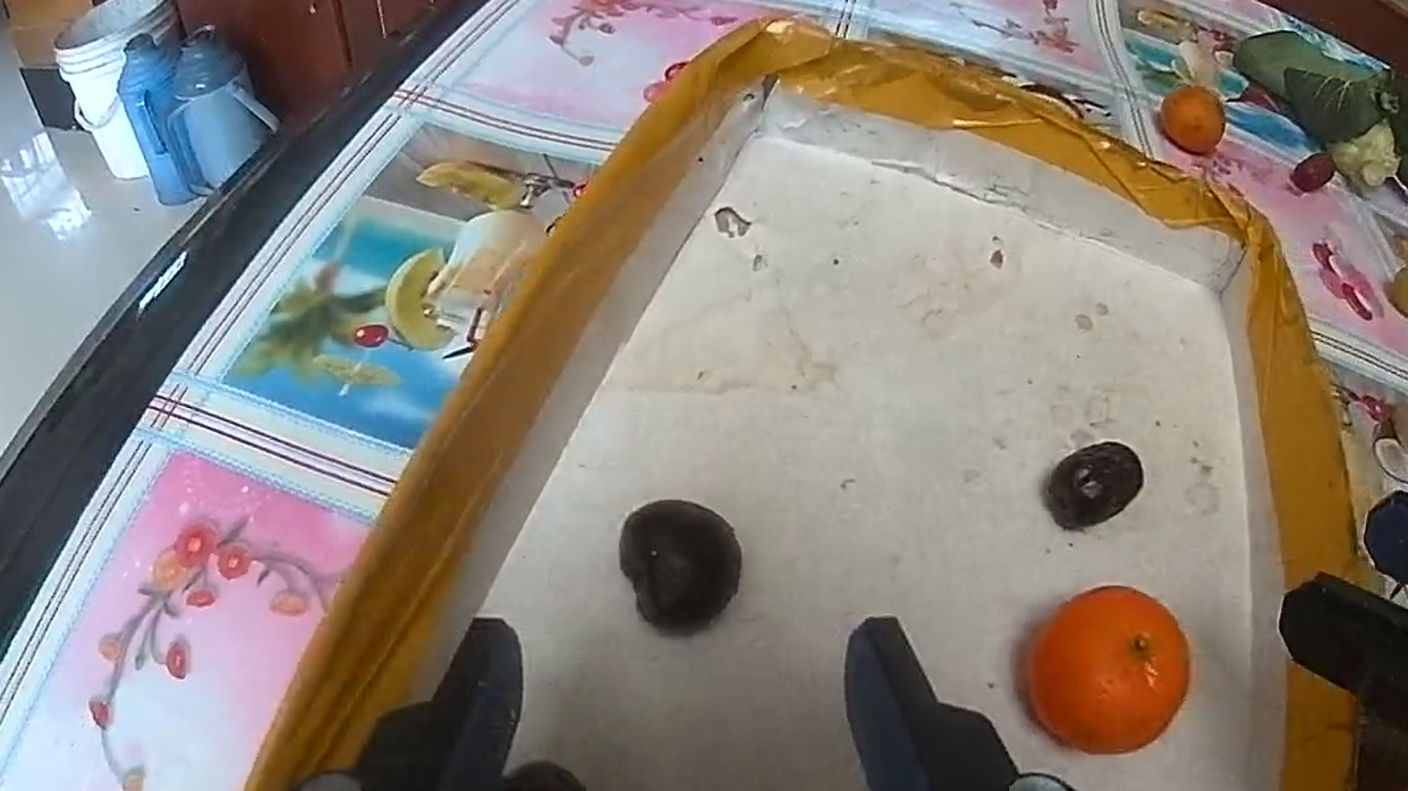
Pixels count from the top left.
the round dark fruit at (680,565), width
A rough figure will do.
1 inch.
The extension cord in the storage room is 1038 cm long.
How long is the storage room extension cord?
It's 1038 cm long.
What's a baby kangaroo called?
A joey.
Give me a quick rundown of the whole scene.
A shallow white box edged with yellowish-brown tape sits on a table with a colorful printed cover, and it holds an orange fruit and two dark round items. Another orange fruit and some leafy greens lie on the table outside the box. Dark gripper fingers show along the bottom, and there's a white bucket on the floor at upper left.
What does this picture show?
A gripper's view over a taped white box with a few fruit-like items in it, on a table with a patterned cover.
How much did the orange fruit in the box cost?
Can't tell its price from a photo.
